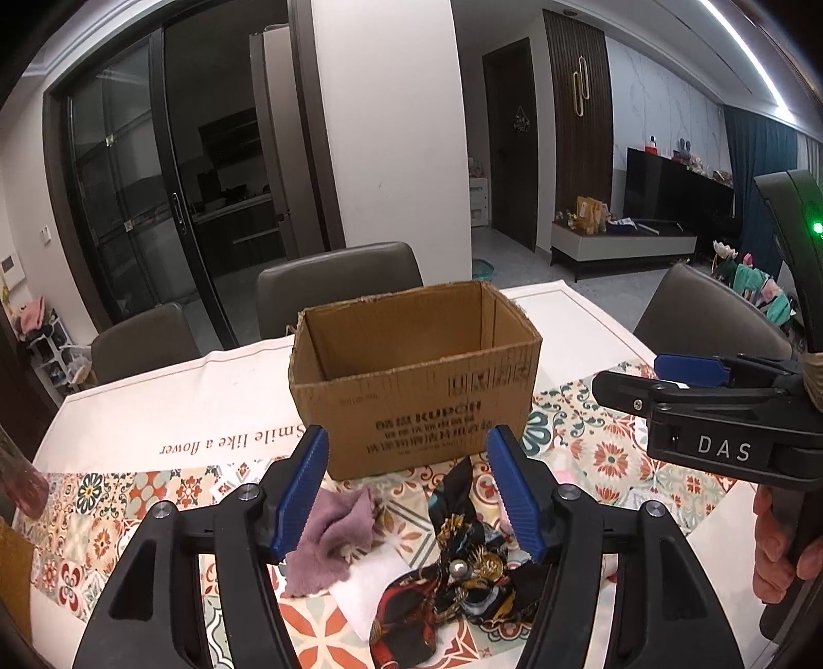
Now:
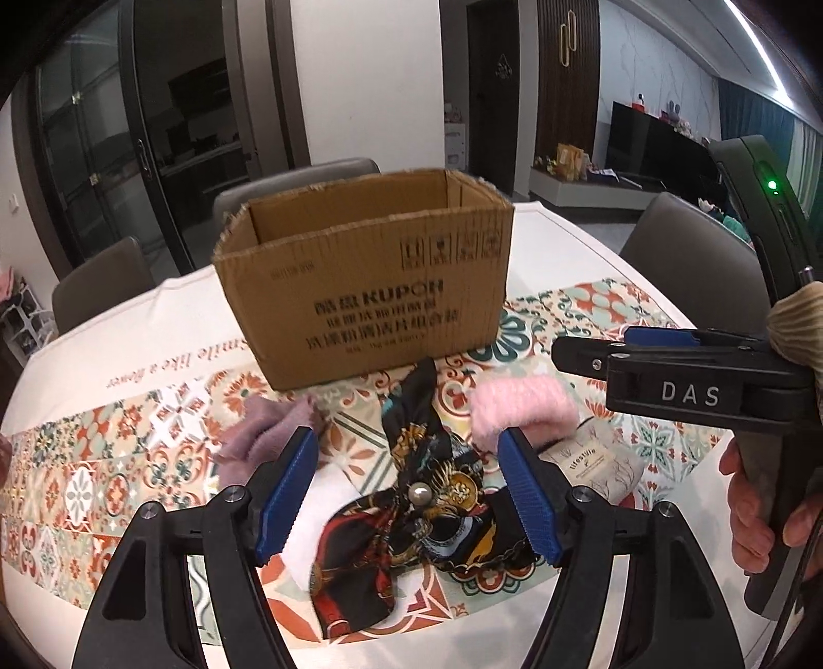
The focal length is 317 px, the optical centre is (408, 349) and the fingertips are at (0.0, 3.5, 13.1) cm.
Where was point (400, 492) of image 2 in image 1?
[443, 566]
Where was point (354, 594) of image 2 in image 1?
[404, 642]
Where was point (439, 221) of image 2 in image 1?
[480, 359]
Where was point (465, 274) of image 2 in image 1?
[499, 395]
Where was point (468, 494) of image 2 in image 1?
[495, 569]
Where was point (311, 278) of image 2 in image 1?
[374, 405]
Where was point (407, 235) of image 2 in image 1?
[454, 373]
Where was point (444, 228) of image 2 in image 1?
[484, 364]
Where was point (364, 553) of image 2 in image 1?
[414, 613]
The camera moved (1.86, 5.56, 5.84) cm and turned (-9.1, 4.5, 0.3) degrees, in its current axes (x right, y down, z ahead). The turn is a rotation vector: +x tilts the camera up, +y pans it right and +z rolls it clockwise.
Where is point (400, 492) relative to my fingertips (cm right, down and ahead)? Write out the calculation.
Match in image 1: (443, 566)
Lens distortion: too large to triangulate
Depth by eye ≈ 20.7 cm
Right of the camera ≈ -0.5 cm
Down from the camera ≈ 10.0 cm
Offset = (right, down, depth) - fingertips = (-0.5, 10.0, 20.7) - (0.0, 3.5, 13.1) = (-0.5, 6.5, 7.6) cm
Between the fingers? no
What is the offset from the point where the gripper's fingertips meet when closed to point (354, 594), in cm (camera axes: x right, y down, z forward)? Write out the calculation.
Match in image 1: (404, 642)
Lens distortion: too large to triangulate
Depth by eye ≈ 16.4 cm
Right of the camera ≈ -3.6 cm
Down from the camera ≈ 16.4 cm
Offset = (right, down, depth) - fingertips = (-3.6, 16.4, 16.4) - (0.0, 3.5, 13.1) = (-3.6, 12.9, 3.3) cm
Between the fingers? no
